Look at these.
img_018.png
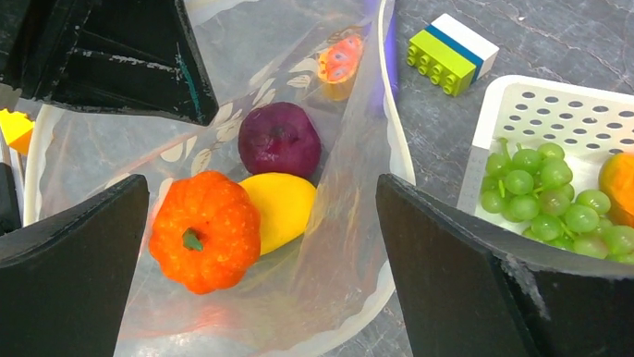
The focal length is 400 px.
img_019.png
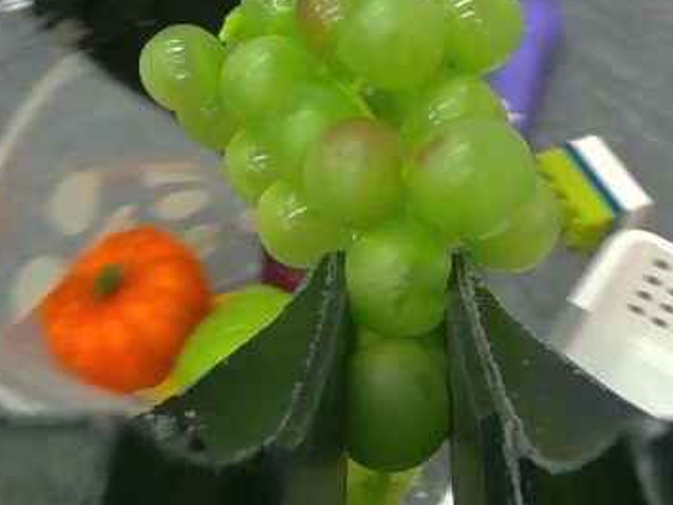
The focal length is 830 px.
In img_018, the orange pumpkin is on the left.
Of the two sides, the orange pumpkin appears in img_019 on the left.
